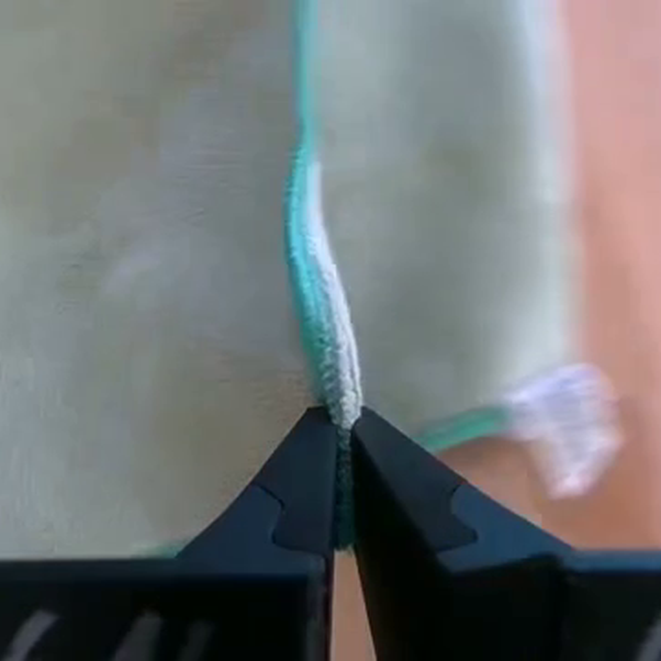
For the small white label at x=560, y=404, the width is 0.03 m.
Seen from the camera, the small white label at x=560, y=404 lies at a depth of 0.17 m.
